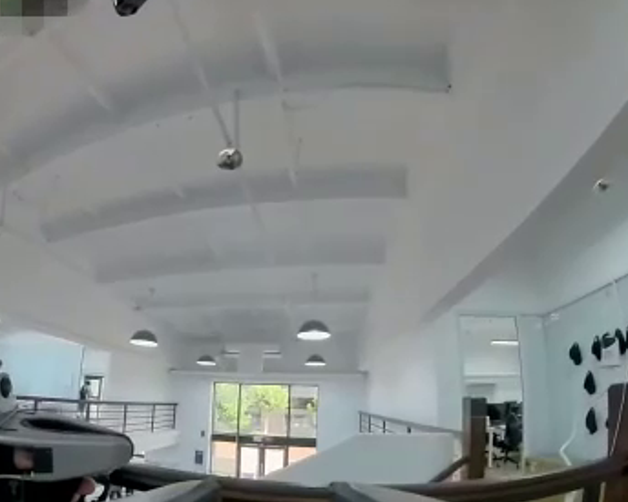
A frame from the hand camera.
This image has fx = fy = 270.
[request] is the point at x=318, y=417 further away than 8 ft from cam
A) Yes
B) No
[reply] A)
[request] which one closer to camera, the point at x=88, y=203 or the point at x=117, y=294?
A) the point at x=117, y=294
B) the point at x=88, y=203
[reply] B)
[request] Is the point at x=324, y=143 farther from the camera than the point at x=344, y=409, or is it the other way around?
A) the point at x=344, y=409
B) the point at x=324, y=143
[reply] A)
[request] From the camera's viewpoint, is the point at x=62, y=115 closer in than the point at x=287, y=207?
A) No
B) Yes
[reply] B)
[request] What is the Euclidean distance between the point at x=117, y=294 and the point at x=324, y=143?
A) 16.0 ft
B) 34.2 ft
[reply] A)
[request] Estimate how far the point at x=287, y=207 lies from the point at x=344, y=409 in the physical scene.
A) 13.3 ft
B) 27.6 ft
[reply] A)
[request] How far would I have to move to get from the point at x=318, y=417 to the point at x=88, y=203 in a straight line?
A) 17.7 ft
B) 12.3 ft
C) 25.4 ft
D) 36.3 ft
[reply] A)
